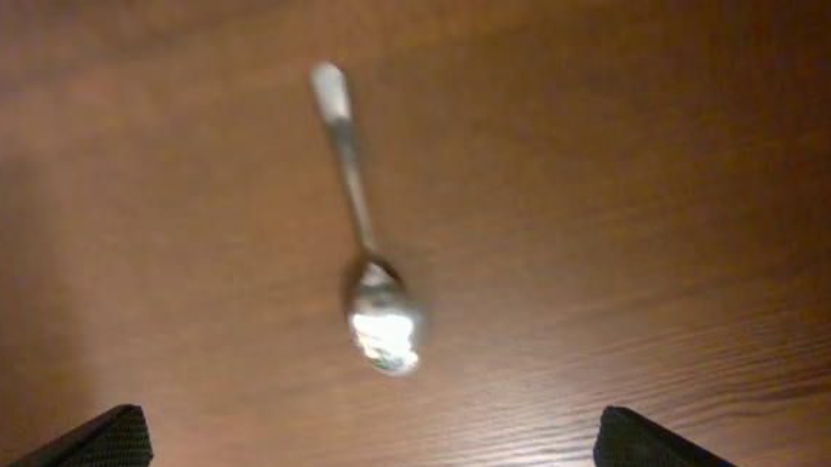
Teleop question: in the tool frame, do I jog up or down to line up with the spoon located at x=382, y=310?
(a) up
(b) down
(b)
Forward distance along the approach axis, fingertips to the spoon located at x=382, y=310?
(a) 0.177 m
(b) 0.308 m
(a)
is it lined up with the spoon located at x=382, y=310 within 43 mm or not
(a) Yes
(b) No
(b)
